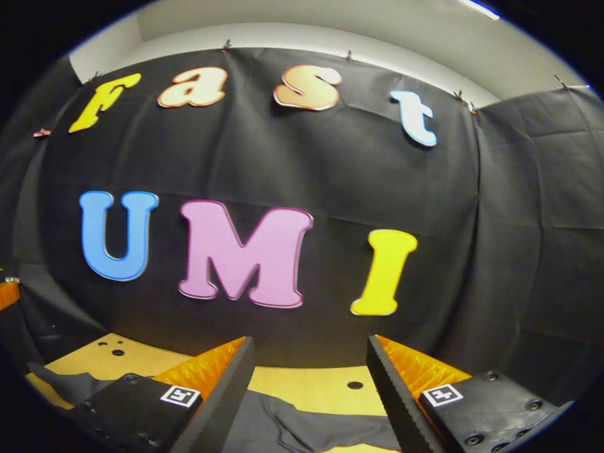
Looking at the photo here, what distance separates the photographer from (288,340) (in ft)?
2.057

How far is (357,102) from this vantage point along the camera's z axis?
2.152 ft

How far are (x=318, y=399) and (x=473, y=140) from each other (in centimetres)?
129.2

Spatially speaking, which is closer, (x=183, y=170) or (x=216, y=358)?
(x=216, y=358)

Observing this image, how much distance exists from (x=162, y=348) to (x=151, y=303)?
233 mm

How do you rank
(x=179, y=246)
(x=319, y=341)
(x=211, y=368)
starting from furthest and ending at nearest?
(x=319, y=341), (x=179, y=246), (x=211, y=368)

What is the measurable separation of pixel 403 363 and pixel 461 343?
791mm

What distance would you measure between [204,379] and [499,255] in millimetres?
915

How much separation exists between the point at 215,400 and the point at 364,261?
0.618 metres

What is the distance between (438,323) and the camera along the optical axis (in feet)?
2.225

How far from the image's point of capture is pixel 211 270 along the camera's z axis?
1.877 feet

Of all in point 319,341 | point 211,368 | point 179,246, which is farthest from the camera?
point 319,341

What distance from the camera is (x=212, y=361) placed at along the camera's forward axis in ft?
0.316

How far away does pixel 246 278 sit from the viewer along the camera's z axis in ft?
1.921

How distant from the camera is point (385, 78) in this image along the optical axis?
70.0 cm

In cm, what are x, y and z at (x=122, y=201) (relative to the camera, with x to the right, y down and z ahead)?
(-53.6, -9.7, 52.1)

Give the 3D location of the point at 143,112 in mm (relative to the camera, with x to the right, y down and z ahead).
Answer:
(-534, -449, 531)

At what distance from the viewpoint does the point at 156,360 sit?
540mm

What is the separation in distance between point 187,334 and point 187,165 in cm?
58.6

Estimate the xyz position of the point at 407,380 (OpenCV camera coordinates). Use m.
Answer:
(0.048, 0.079, 0.072)

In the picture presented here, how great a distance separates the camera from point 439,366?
0.254 ft

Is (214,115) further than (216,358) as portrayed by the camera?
Yes

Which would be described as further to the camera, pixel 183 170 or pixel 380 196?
pixel 380 196
